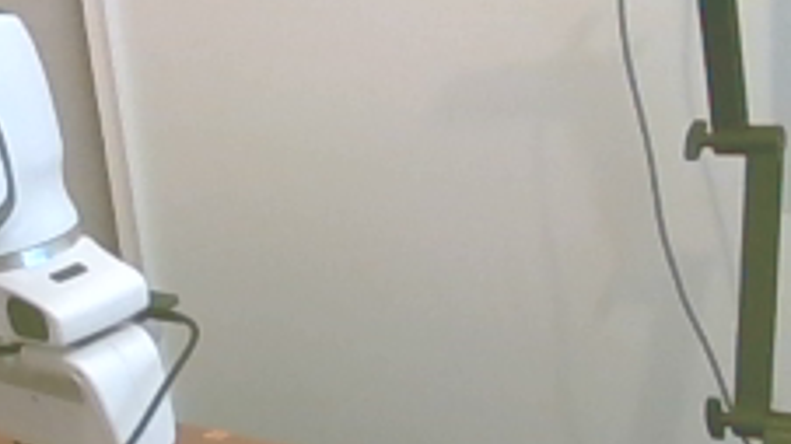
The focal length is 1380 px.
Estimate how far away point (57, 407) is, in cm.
76.6
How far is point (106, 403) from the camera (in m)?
0.722
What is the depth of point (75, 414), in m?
0.754
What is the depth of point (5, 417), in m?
0.816
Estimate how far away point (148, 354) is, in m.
0.740
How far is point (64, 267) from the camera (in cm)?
75.5
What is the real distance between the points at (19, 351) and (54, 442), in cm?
5.6
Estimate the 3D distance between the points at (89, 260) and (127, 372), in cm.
7.1
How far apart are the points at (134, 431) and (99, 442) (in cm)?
2.5
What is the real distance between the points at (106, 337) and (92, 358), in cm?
1.7
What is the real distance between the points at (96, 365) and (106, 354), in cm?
0.9
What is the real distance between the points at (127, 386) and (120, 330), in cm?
3.1
